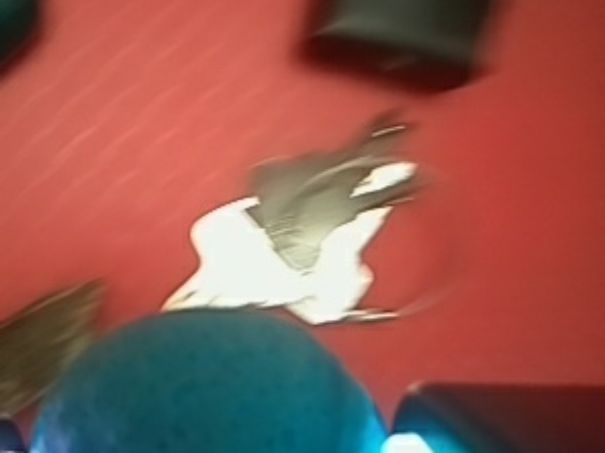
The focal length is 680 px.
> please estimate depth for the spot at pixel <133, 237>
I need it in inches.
7.2
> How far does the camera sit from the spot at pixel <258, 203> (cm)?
19.0
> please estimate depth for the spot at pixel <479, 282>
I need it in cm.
21.2
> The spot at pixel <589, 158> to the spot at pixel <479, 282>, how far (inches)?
2.1
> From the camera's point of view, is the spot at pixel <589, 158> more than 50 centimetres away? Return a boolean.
False
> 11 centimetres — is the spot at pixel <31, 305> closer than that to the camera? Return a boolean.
False
